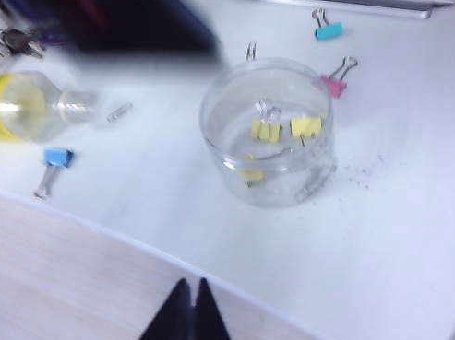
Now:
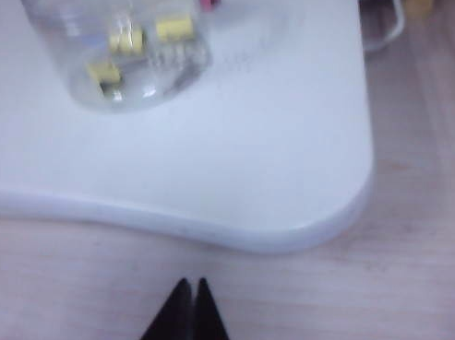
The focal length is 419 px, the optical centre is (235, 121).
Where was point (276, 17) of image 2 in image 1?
[396, 124]
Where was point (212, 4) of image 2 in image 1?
[340, 91]
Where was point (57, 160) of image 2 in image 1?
[216, 244]
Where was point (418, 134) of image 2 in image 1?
out of view
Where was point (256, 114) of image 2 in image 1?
[369, 241]
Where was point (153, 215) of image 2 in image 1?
[286, 317]
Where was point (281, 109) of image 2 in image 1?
[391, 240]
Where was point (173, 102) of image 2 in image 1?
[301, 207]
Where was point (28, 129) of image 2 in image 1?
[191, 204]
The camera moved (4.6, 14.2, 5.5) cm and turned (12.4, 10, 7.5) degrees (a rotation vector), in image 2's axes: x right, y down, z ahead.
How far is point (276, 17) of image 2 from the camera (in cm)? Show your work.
In image 1: (396, 124)
Lens distortion: small
Without the rotation = (396, 124) rotated by (-12.4, -10, -7.5) degrees = (324, 198)
Shift in y = 198 - 17 = 181 px
Pixels from centre = 198 - 121 = 77 px
Depth = (focal length * move down - pixels from centre * move ahead) / shift = (419 * 14.2 - 77 * 5.5) / 181 = (5949.8 - 423.5) / 181 = 5526.3 / 181 = 30.5 cm
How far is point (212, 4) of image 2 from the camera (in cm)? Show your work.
In image 1: (340, 91)
Lens distortion: small
Without the rotation = (340, 91) rotated by (-12.4, -10, -7.5) degrees = (266, 173)
Shift in y = 173 - 4 = 169 px
Pixels from centre = 173 - 121 = 52 px
Depth = (focal length * move down - pixels from centre * move ahead) / shift = (419 * 14.2 - 52 * 5.5) / 169 = (5949.8 - 286) / 169 = 5663.8 / 169 = 33.5 cm
